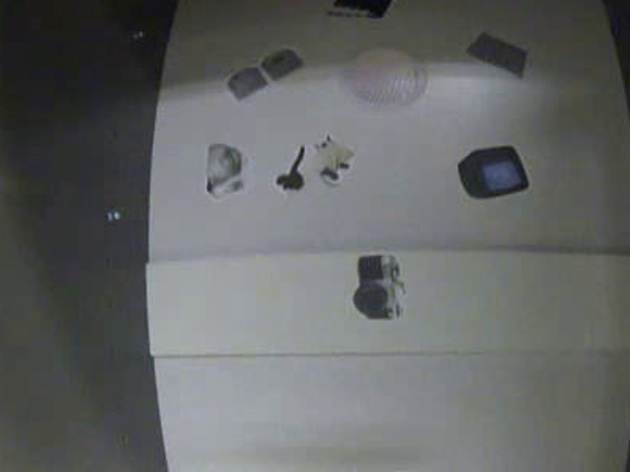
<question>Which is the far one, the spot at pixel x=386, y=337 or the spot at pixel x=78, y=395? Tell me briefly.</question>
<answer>I'd go with the spot at pixel x=386, y=337.</answer>
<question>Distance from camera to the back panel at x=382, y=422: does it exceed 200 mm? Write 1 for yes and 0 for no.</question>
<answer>1</answer>
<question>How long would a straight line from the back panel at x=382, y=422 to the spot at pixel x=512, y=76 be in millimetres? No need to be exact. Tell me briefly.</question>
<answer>Roughly 308 mm.</answer>
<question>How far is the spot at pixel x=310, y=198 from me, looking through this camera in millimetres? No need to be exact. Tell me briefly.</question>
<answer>Roughly 366 mm from the viewpoint.</answer>
